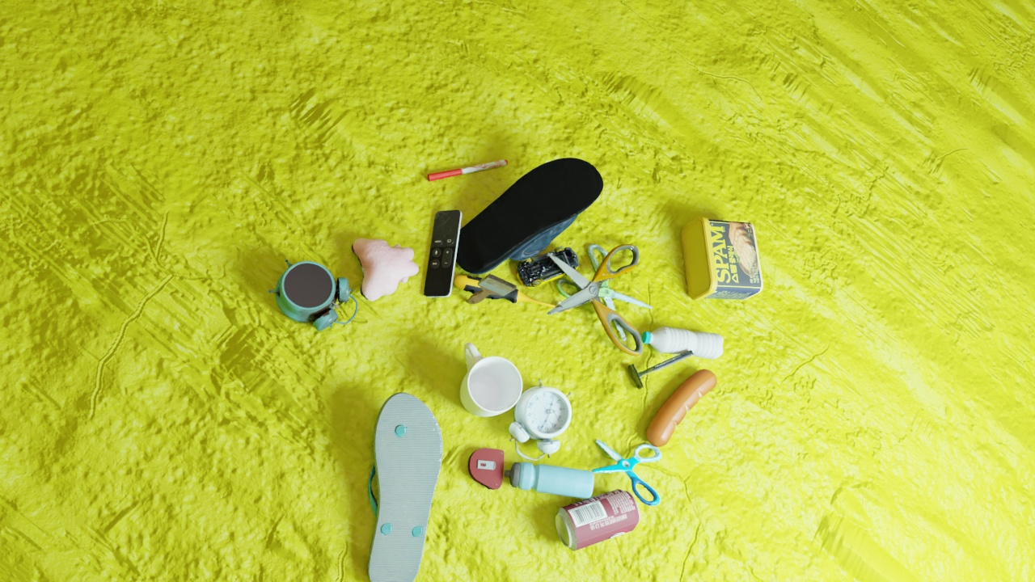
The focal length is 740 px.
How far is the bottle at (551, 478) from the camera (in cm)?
109.2
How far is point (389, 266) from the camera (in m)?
1.098
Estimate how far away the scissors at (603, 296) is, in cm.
123.2
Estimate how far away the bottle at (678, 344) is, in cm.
122.4
